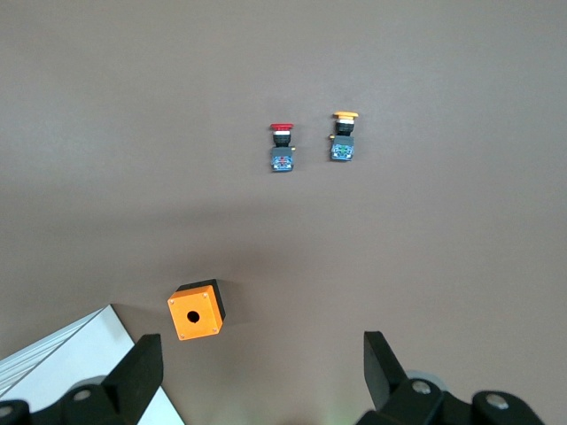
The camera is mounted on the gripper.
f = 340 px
I want to know how far the orange box near (196,310) is from the camera. (in cm) Round it. Answer in JSON. Answer: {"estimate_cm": 58}
Is the point at (320,77) less than 40 cm away from where the picture was taken? Answer in JSON. Answer: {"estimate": false}
What distance is the point at (339,293) from the camera at? (in cm) Round it. Answer in JSON. Answer: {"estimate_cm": 63}
How far is the point at (339,293) to the orange box near (196,310)? (in cm) Round it. Answer in JSON. Answer: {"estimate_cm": 26}
Estimate the distance that separates the point at (302,408) and the point at (320,77). (in cm) Round it. Answer in JSON. Answer: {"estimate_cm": 63}
